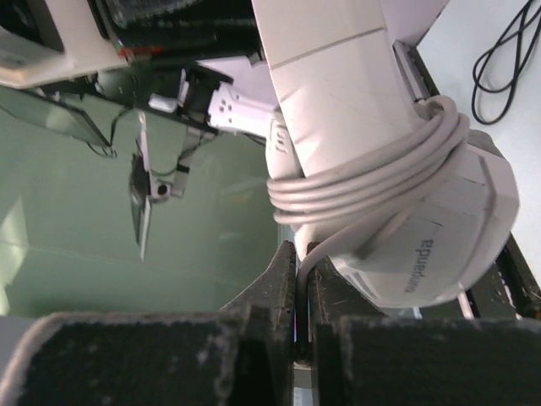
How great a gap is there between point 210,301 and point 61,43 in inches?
66.97

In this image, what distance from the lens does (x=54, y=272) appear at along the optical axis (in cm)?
160.5

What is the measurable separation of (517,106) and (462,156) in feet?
1.117

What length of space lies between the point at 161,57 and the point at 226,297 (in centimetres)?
167.1

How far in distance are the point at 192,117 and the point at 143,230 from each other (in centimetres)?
35.0

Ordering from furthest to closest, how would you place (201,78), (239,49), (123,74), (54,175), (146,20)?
1. (54,175)
2. (201,78)
3. (123,74)
4. (239,49)
5. (146,20)

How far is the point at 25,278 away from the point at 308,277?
5.999 ft

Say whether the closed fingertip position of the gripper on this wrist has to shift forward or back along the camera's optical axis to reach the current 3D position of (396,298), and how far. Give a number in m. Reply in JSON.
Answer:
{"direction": "back", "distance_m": 0.022}

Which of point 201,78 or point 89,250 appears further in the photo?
point 89,250

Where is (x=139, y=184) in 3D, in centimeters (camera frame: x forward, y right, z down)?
(69.8, -24.1, -3.4)

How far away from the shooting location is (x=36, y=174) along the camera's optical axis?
1.514 meters

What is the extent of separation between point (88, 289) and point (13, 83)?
1701 mm

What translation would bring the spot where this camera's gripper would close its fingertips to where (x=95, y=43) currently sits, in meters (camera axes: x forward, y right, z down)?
(0.014, -0.088, -0.087)

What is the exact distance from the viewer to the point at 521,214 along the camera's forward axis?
0.332 metres

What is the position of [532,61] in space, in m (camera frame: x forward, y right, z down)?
(0.361, 0.281, -0.152)

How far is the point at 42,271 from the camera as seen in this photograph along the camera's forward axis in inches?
62.82

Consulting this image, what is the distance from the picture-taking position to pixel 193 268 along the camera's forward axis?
1690mm

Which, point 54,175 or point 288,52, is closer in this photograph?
point 288,52

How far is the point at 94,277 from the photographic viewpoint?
5.381 feet

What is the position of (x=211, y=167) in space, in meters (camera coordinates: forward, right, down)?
(1.615, -0.251, -0.156)

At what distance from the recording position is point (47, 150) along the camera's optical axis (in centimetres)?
151.2

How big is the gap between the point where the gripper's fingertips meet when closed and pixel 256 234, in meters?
1.556

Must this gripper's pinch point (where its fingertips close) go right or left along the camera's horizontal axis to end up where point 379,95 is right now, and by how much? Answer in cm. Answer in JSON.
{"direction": "right", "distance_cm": 1.9}

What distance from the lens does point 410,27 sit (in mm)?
645

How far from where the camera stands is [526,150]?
0.343 metres

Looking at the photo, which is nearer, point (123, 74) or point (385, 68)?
point (385, 68)

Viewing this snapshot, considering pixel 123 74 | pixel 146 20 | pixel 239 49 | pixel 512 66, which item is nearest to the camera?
pixel 146 20
